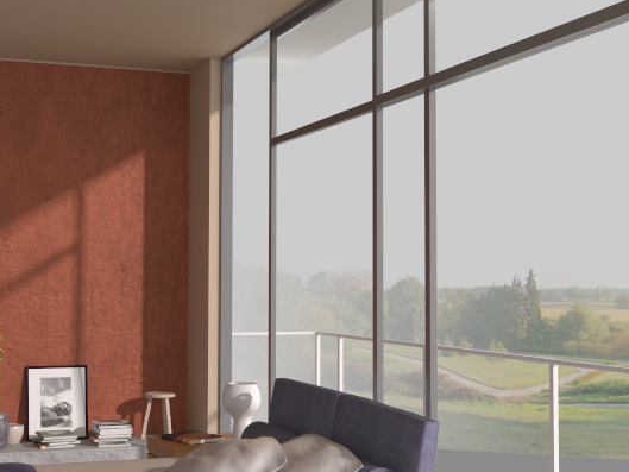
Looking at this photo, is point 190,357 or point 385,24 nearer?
point 190,357

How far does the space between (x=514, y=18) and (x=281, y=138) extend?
18.5 metres

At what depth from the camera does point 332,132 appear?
83.3ft

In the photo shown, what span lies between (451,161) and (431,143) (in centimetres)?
1972

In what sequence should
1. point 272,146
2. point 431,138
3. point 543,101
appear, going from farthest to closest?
point 543,101 → point 272,146 → point 431,138

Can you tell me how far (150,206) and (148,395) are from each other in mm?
1485

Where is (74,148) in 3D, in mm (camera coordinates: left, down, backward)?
(1862, -682, -8105)

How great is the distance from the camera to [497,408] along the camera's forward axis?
78.5 feet

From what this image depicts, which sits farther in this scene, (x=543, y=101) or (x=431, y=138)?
(x=543, y=101)

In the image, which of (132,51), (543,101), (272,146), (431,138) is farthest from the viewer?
(543,101)

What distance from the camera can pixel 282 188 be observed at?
25712 millimetres

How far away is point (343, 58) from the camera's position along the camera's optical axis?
25.4 metres

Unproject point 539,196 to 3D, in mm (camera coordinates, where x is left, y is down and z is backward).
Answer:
(-5037, -883, -23864)

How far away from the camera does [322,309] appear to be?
82.9 ft

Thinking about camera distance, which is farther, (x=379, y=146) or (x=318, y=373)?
(x=318, y=373)

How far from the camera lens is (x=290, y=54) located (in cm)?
784

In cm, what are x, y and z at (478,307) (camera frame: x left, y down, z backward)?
(-373, 162, -2416)

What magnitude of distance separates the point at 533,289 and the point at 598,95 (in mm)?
4531

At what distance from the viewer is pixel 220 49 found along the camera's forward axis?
7659mm

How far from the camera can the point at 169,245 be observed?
8.36m

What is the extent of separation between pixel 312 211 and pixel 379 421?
21.2 meters

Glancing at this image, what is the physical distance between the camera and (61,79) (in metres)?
8.08

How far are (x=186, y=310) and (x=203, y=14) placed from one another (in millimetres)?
2660
